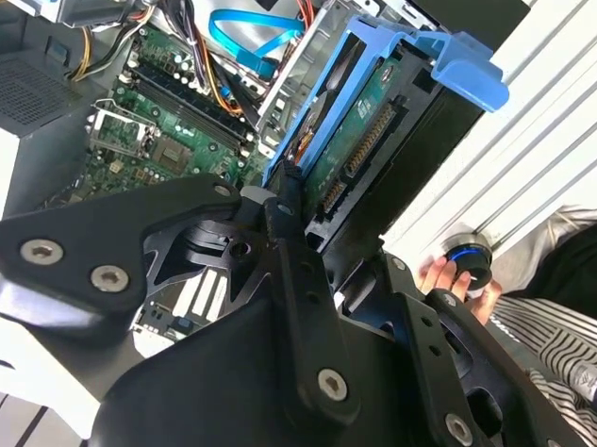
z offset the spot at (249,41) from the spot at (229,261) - 28.8 cm
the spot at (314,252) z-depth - 9.8 cm
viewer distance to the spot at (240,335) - 7.3 cm
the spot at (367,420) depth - 6.8 cm
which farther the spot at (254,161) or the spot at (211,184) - the spot at (254,161)
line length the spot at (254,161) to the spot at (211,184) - 35.1 cm
